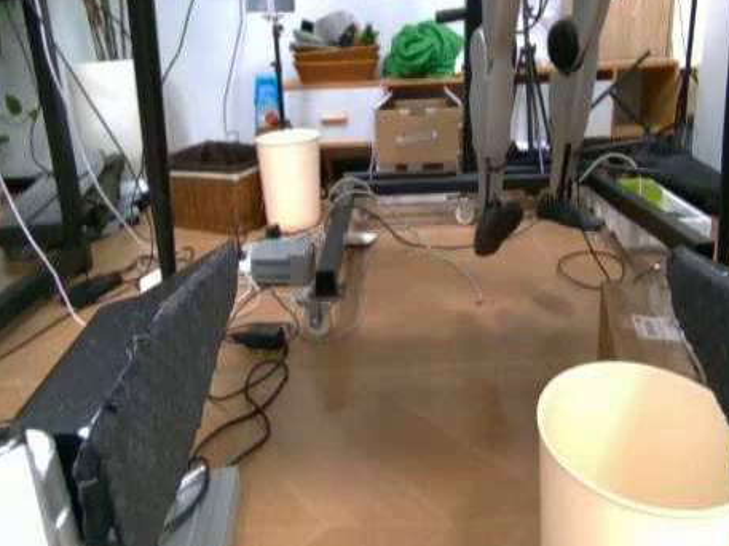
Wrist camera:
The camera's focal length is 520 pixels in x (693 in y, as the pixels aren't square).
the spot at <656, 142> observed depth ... 2200mm.
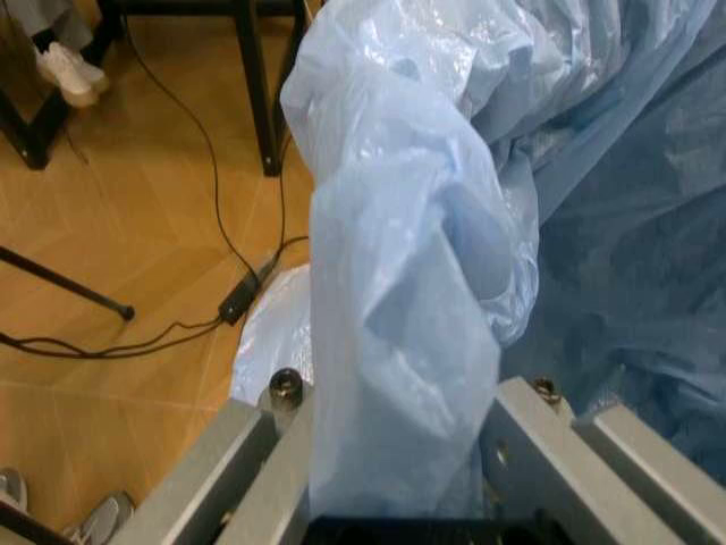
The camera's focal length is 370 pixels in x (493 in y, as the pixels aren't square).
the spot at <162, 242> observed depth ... 1176mm.
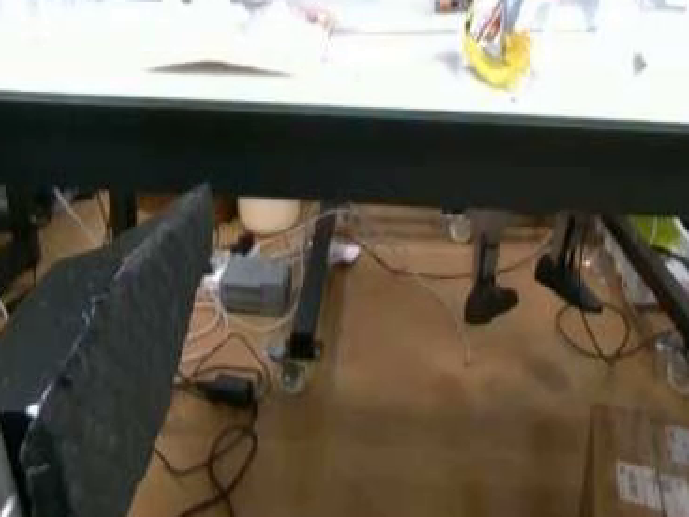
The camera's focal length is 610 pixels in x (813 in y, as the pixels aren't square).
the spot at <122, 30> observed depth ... 461mm.
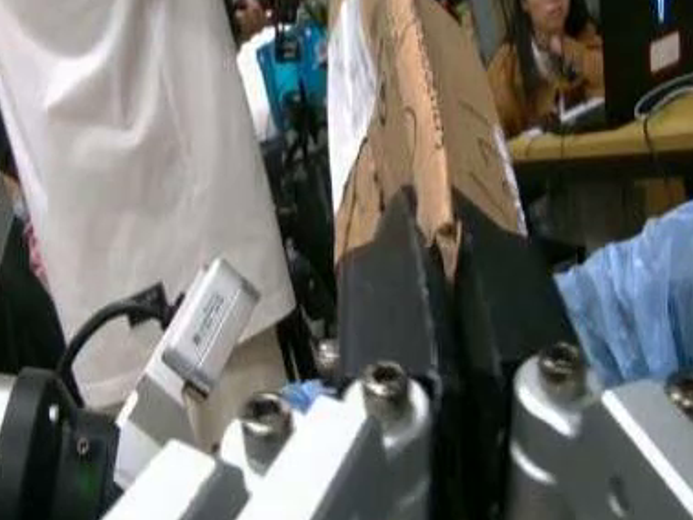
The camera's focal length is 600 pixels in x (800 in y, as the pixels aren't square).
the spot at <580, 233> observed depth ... 1759mm.
